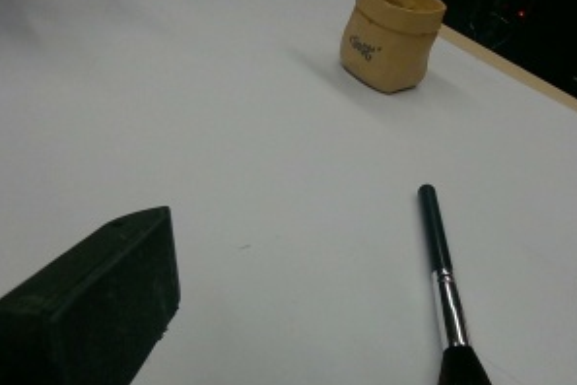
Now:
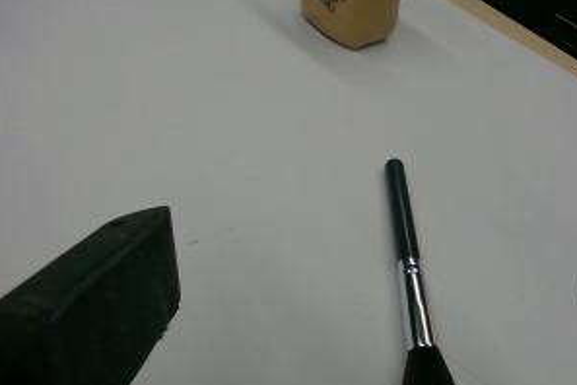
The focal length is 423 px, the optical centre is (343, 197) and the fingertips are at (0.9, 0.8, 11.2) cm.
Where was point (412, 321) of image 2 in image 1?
[447, 324]
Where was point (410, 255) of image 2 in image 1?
[443, 267]
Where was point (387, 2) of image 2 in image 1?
[418, 52]
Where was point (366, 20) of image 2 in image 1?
[399, 67]
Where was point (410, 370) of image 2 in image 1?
[446, 366]
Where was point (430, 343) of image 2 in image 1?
[464, 343]
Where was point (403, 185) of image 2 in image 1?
[435, 208]
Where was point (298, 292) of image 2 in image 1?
[339, 294]
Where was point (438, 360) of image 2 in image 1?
[472, 358]
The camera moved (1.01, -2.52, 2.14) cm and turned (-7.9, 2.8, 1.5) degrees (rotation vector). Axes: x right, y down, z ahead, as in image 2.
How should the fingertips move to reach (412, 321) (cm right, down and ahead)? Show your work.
Match in image 1: (447, 324)
Lens distortion: small
With the camera's turn undone = (447, 324) rotated by (7.9, -2.8, -1.5) degrees = (425, 259)
Shift in y = 259 − 321 = -62 px
Pixels from centre = 259 − 197 = 62 px
Depth = (focal length × move down − pixels from centre × move ahead) / shift = (423 × (-2.52) − 62 × 2.14) / (-62) = (-1065.96 − 132.68) / (-62) = -1198.64 / (-62) = 19.3 cm
Right of the camera = (x − centre x) × depth / focal length = (412 − 343) × 19.3 / 423 = 3.1 cm
Down from the camera = (y − centre y) × depth / focal length = (321 − 197) × 19.3 / 423 = 5.7 cm
Offset = (right, down, depth) − fingertips = (3.1, 5.7, 19.3) − (0.9, 0.8, 11.2) = (2.2, 4.9, 8.1) cm
Would closing now pinch that exact spot? no
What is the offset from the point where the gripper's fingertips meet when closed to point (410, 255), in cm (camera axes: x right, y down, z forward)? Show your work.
Match in image 1: (443, 267)
Lens distortion: small
With the camera's turn undone = (443, 267) rotated by (7.9, -2.8, -1.5) degrees = (421, 205)
Shift in y = 205 − 255 = -50 px
Pixels from centre = 205 − 197 = 8 px
Depth = (focal length × move down − pixels from centre × move ahead) / shift = (423 × (-2.52) − 8 × 2.14) / (-50) = (-1065.96 − 17.12) / (-50) = -1083.08 / (-50) = 21.7 cm
Right of the camera = (x − centre x) × depth / focal length = (410 − 343) × 21.7 / 423 = 3.4 cm
Down from the camera = (y − centre y) × depth / focal length = (255 − 197) × 21.7 / 423 = 3.0 cm
Offset = (right, down, depth) − fingertips = (3.4, 3.0, 21.7) − (0.9, 0.8, 11.2) = (2.5, 2.2, 10.5) cm
Would closing now pinch that exact spot? no
